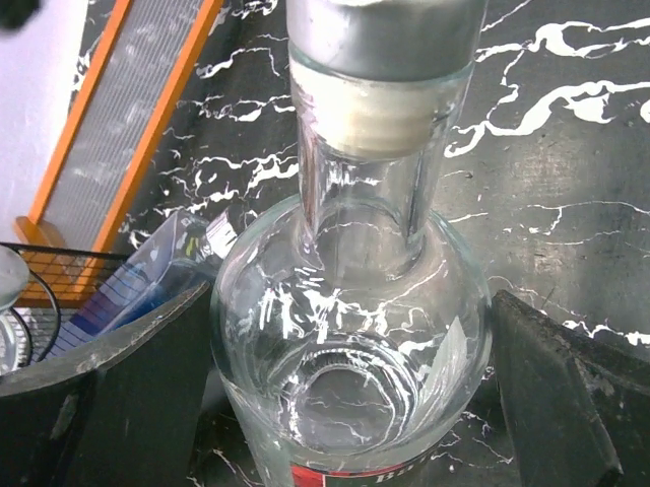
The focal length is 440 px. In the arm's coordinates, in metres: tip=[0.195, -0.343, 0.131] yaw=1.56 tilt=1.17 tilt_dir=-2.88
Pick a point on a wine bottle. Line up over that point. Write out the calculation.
Wine bottle: pixel (351, 345)
Going straight down, the gripper lands at: (352, 299)
Error right in the picture ≈ 0.023 m
Error up in the picture ≈ -0.015 m
Picture right, in the arm's axes = (cos(yaw), sin(yaw)) = (cos(1.56), sin(1.56)) = (0.011, 1.000)
Picture up, in the arm's axes = (-sin(yaw), cos(yaw)) = (-1.000, 0.011)
Move = error right · picture right + error up · picture up = 0.023 · (0.011, 1.000) + (-0.015) · (-1.000, 0.011) = (0.015, 0.023) m
Goal = tip + move = (0.195, -0.343) + (0.015, 0.023) = (0.210, -0.320) m
Length of the move = √(0.015² + 0.023²) = 0.027 m
Lined up before moving (within 0.02 m)? 0.027 ≥ 0.02, so no
